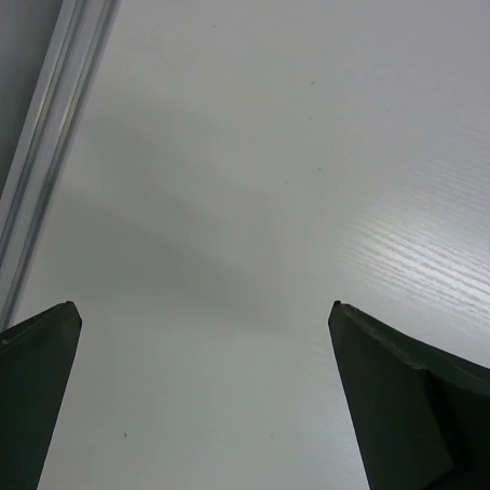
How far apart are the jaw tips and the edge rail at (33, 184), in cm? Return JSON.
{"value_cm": 22.7}
